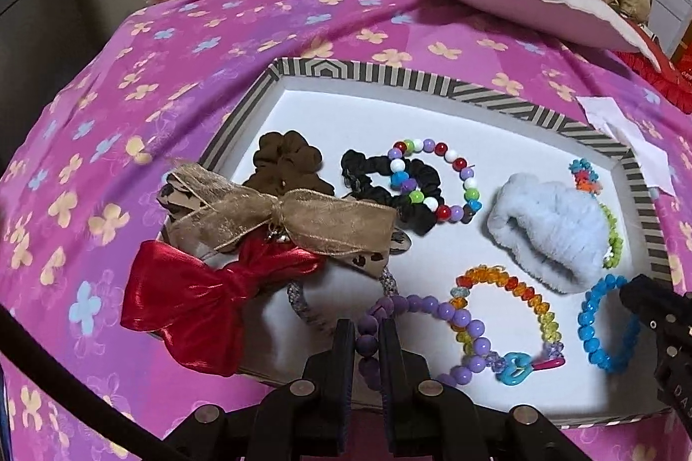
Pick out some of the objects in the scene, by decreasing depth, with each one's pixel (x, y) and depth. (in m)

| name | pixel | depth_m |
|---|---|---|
| white shallow box | [338, 107] | 0.233 |
| multicolored bead bracelet | [586, 178] | 0.206 |
| black scrunchie | [356, 167] | 0.182 |
| brown scrunchie | [285, 163] | 0.177 |
| multicolored bead bracelet | [446, 308] | 0.156 |
| light blue fluffy scrunchie | [558, 233] | 0.148 |
| multicolored bead bracelet | [617, 364] | 0.145 |
| multicolored bead bracelet | [511, 369] | 0.144 |
| beige ribbon bow | [317, 222] | 0.142 |
| red satin bow | [196, 308] | 0.121 |

